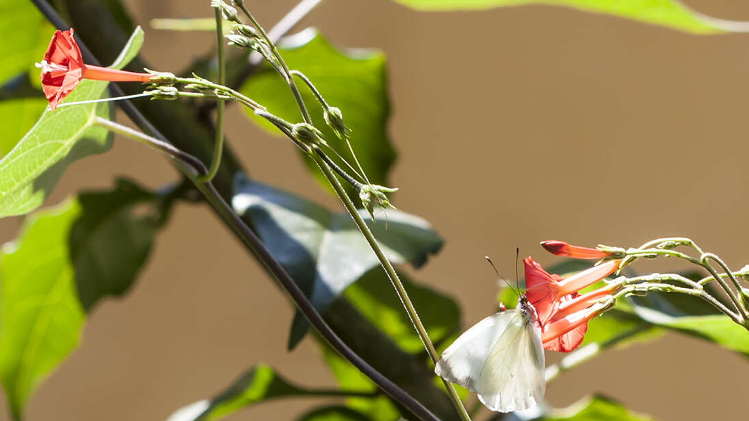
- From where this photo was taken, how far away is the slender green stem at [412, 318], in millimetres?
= 333
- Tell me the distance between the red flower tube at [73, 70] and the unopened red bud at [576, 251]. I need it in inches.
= 5.1
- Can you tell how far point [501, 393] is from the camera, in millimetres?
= 346
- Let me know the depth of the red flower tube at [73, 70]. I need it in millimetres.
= 359
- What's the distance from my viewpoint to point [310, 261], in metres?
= 0.497
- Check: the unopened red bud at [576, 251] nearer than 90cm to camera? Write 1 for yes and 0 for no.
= 1
